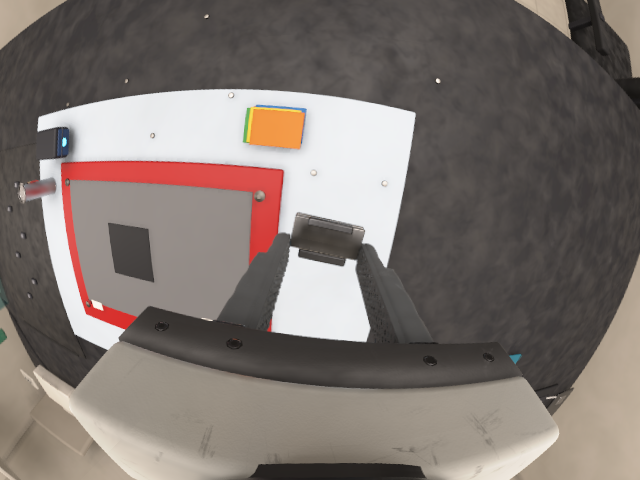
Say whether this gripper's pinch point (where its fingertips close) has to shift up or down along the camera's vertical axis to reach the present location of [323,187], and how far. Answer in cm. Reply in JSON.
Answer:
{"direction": "up", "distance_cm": 8.2}

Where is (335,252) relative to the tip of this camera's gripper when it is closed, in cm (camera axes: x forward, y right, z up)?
(-0.7, 0.9, 0.0)

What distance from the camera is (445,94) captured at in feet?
1.04

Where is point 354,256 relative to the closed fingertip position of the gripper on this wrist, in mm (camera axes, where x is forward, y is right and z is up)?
(-7, 24, -3)

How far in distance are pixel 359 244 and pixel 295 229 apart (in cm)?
5.0

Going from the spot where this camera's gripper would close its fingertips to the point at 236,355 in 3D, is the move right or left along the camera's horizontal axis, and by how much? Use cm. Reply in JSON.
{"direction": "left", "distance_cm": 2.6}

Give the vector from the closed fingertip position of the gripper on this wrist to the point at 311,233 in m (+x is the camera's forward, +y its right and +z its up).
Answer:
(-0.012, -0.009, 0.015)

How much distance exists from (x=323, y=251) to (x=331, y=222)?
25 millimetres

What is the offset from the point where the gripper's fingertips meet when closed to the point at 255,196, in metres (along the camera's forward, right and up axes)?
(0.142, -0.092, 0.070)

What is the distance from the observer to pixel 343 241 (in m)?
0.20

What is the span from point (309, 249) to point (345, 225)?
0.110 ft

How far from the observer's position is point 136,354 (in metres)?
0.05

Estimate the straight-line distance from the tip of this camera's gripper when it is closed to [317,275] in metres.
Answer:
0.20

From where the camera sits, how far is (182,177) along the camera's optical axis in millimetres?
344

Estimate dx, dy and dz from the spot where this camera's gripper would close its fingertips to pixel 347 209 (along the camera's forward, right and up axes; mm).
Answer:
(159, 36, 53)

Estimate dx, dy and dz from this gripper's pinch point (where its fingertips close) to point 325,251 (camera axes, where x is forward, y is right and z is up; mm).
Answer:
(-8, 1, 1)

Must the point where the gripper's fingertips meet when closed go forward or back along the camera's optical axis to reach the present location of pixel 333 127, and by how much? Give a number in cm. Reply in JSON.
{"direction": "forward", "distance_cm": 12.3}

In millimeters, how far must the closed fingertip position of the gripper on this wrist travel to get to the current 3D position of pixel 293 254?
187

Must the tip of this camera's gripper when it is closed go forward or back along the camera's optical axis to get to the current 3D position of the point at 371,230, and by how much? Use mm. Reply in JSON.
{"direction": "forward", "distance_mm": 169}

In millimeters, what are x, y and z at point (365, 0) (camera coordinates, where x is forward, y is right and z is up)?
(270, 68, 355)
